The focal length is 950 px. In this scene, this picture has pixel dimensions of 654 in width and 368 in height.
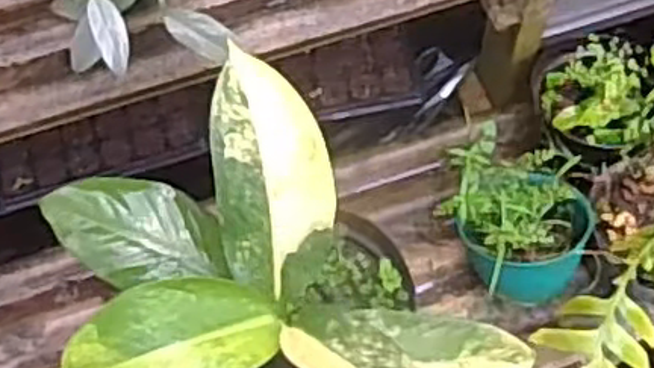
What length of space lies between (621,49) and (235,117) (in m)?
0.531

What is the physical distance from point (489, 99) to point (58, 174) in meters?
0.589

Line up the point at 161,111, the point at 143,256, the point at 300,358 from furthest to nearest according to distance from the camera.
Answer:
the point at 161,111, the point at 143,256, the point at 300,358

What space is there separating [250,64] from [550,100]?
0.526m

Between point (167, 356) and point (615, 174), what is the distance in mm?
595

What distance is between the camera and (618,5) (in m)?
1.368

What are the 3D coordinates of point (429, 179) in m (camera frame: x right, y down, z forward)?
(0.135, -0.007, 1.262)

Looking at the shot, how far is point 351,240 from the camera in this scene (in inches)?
42.20

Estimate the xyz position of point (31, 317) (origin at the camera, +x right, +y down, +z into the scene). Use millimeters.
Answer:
(-365, 163, 1192)

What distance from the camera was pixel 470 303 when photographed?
3.832 ft

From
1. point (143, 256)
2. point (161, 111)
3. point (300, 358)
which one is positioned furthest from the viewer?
point (161, 111)

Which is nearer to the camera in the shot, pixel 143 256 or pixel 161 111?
pixel 143 256

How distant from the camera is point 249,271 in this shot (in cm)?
84.4

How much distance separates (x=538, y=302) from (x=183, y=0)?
54.8 centimetres

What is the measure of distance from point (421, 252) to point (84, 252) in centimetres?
46.7

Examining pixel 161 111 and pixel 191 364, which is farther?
pixel 161 111

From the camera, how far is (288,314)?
2.827 ft

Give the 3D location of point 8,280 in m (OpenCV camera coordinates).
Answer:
(-0.399, 0.121, 1.209)

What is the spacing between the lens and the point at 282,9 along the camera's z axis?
99.7cm

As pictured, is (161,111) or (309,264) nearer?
(309,264)

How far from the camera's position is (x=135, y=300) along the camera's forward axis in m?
0.820

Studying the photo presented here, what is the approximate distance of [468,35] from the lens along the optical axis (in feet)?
4.225

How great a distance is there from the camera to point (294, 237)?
2.769 feet
